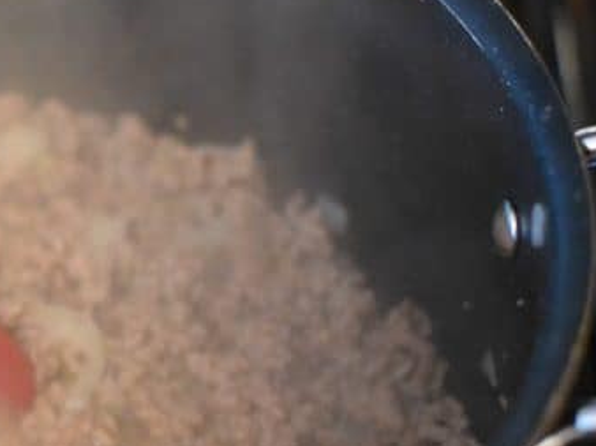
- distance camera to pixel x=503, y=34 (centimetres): 41.7
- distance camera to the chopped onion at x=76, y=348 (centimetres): 51.0
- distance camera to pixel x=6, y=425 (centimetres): 49.6
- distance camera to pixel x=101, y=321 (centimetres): 51.6
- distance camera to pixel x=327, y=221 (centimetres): 52.9
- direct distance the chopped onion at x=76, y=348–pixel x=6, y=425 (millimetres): 28
